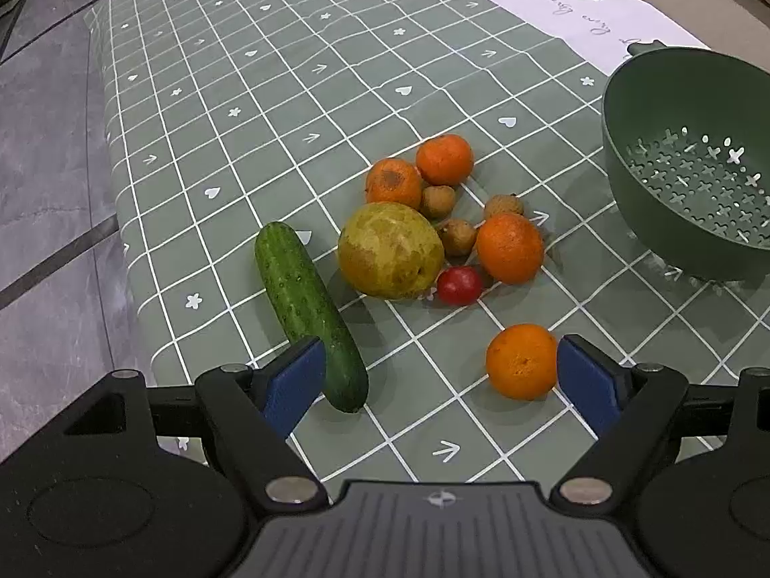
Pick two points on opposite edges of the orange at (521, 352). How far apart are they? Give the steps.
Actual span ≈ 4.3 cm
Edge pixels: (521, 324), (521, 399)
Span in pixels = 399 − 324 = 75 px
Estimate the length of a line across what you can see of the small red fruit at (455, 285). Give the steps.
Actual span ≈ 3.0 cm
Edge pixels: (436, 285), (483, 285)
Span in pixels = 483 − 436 = 47 px
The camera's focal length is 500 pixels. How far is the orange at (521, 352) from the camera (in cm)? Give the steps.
Depth = focal length × actual span / span in pixels = 500 × 4.3 / 75 = 28.7 cm
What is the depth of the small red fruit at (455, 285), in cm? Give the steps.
Depth = focal length × actual span / span in pixels = 500 × 3.0 / 47 = 31.9 cm
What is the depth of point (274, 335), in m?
0.32
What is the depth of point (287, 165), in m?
0.41
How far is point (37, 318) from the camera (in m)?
0.81
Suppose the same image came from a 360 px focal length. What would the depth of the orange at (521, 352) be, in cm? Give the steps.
Depth = focal length × actual span / span in pixels = 360 × 4.3 / 75 = 20.6 cm
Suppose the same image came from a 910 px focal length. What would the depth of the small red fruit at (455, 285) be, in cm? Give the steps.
Depth = focal length × actual span / span in pixels = 910 × 3.0 / 47 = 58.1 cm
